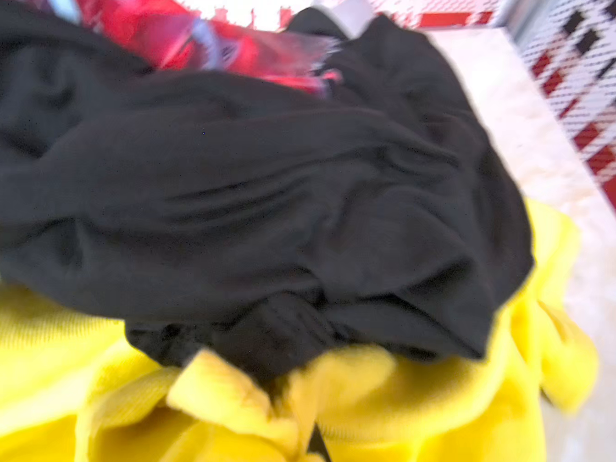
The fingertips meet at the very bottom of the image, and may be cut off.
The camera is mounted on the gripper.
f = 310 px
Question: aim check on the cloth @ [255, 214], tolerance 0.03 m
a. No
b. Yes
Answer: a. No

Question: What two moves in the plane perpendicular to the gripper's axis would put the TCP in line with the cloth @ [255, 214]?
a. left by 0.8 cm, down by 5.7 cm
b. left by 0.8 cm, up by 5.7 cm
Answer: b. left by 0.8 cm, up by 5.7 cm

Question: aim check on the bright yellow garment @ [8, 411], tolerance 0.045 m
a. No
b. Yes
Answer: a. No

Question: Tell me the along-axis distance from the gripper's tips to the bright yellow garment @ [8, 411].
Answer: 1.2 cm

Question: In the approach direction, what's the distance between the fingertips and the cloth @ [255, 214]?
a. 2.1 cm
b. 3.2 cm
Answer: b. 3.2 cm

